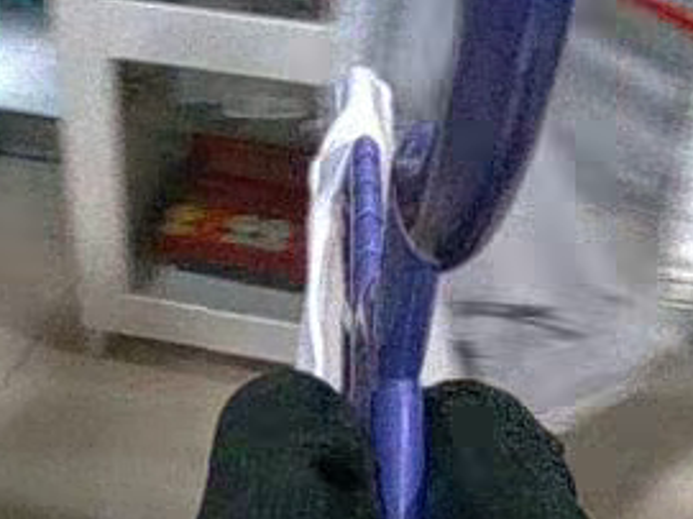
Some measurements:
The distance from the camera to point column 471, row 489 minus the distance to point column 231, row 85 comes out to -97.9 cm.
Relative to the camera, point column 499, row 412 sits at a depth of 8.3 cm.
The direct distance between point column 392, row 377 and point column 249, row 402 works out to 1.2 cm.
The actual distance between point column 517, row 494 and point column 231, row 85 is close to 100.8 cm.
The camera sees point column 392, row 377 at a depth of 8.4 cm.
